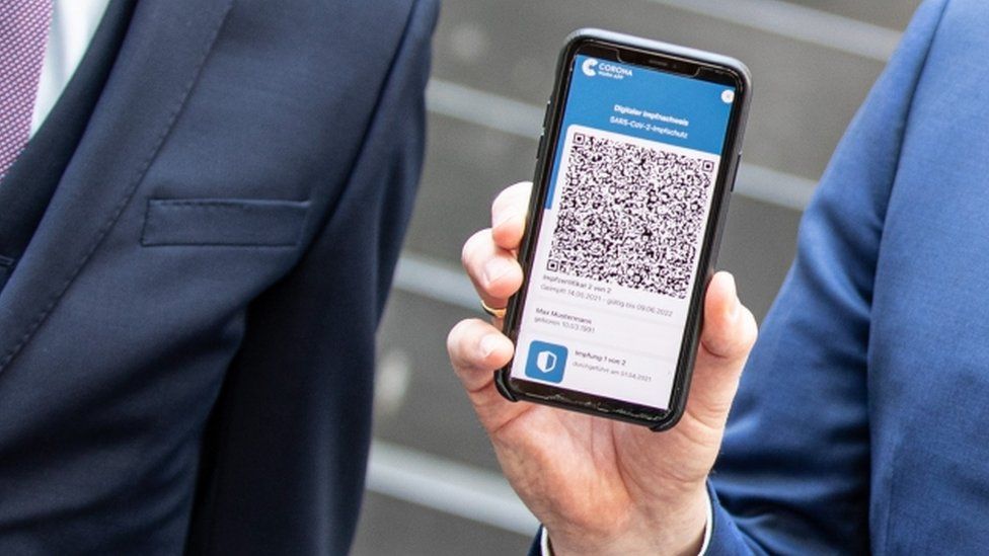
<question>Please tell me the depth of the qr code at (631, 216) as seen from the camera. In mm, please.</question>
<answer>Roughly 949 mm from the viewpoint.</answer>
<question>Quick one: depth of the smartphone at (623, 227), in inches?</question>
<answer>Estimated at 37.3 in.</answer>
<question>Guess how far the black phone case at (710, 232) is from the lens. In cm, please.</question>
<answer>The camera is 94.7 cm from the black phone case at (710, 232).</answer>
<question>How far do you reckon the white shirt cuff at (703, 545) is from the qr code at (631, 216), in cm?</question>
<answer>Looks like 14.9 cm.</answer>
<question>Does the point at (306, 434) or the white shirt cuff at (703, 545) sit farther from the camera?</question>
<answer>Farther: the point at (306, 434)</answer>
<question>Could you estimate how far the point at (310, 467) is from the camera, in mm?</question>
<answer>Maybe 1250 mm.</answer>
